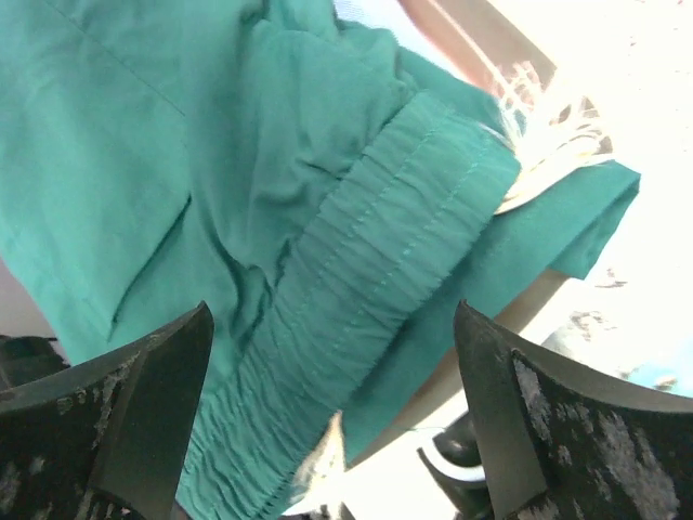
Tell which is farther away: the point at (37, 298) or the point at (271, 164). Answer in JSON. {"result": "point at (37, 298)"}
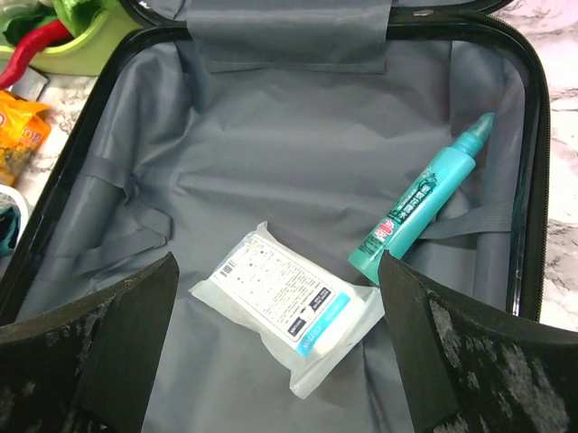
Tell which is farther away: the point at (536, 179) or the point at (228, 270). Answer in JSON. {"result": "point at (228, 270)"}
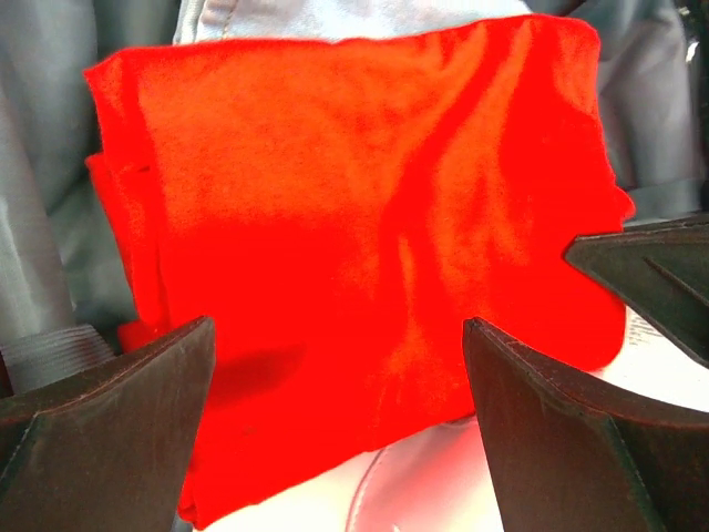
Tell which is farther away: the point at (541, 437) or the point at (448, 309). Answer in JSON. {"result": "point at (448, 309)"}
